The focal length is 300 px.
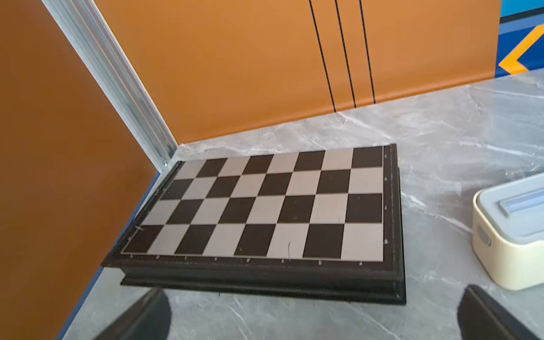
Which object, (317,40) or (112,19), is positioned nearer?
(317,40)

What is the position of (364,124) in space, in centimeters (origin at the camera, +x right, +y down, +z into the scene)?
(14.4, -6.7, 44.6)

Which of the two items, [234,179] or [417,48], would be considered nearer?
[234,179]

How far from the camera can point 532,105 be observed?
35.0 cm

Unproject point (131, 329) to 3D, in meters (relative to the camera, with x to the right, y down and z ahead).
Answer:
(-0.034, 0.036, 0.086)

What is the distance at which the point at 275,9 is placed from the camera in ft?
1.428

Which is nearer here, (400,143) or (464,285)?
(464,285)

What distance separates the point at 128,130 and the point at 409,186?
464 millimetres

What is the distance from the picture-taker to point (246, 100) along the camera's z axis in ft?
1.780

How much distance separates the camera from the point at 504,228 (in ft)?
0.656

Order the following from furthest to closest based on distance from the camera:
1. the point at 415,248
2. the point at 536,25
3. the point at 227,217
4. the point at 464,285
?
1. the point at 536,25
2. the point at 227,217
3. the point at 415,248
4. the point at 464,285

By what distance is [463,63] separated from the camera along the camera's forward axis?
0.439 metres

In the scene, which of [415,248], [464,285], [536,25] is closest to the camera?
[464,285]

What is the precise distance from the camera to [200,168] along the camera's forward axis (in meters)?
0.434

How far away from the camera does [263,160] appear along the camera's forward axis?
1.311 feet

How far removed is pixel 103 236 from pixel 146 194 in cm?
9.1

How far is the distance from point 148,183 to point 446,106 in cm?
50.5

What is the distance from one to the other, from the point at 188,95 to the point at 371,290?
17.04 inches

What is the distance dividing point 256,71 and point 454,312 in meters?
0.413

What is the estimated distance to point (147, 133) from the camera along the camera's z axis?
0.575 metres

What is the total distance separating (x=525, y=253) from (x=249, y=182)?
0.906ft

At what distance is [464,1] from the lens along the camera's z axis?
0.384m

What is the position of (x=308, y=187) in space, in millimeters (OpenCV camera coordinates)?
(42, 16, 335)
